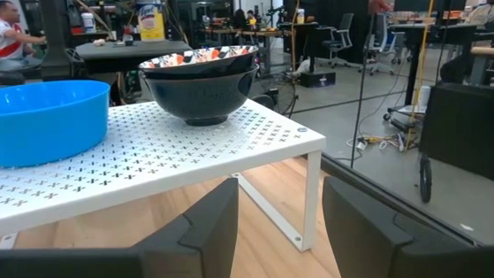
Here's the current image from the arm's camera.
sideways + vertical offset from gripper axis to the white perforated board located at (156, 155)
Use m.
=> Left 0.094 m, down 0.042 m
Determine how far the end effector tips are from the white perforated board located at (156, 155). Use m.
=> 0.162 m
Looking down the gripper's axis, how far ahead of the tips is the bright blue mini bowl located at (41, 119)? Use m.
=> 0.103 m
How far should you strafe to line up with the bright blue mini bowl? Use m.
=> Left 0.168 m
